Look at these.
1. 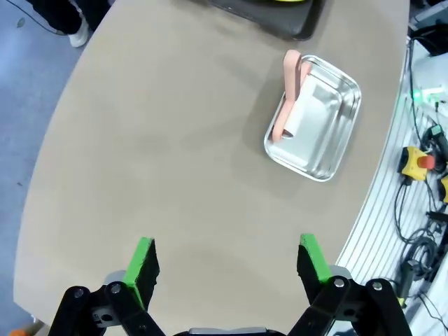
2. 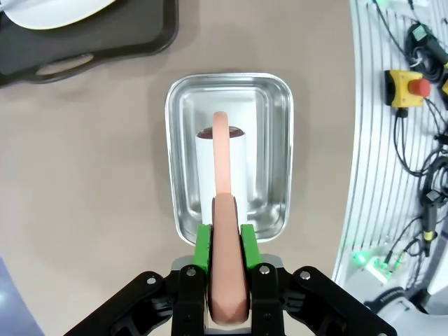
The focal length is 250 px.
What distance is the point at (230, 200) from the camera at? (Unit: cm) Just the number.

16.1

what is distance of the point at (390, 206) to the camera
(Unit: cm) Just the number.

54.7

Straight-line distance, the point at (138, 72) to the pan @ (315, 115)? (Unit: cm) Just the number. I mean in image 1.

31.5

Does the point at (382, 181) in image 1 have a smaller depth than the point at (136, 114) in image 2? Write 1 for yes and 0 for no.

0

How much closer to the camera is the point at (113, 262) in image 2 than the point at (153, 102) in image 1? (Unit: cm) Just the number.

6.1

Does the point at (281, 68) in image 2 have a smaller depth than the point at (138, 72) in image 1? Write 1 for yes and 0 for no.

1

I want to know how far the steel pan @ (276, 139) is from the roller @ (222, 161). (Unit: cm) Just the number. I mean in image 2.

14.3

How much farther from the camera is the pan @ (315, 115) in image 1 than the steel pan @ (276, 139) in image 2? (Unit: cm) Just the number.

13.0

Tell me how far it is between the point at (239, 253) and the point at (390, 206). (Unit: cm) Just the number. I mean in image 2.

59.6

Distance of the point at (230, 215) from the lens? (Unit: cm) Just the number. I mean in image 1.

41.8

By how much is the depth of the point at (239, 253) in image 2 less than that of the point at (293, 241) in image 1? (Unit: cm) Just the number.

30.8

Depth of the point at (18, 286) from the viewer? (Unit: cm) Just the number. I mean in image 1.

38.3

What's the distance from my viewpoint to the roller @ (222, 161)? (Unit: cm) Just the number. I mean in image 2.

16.9

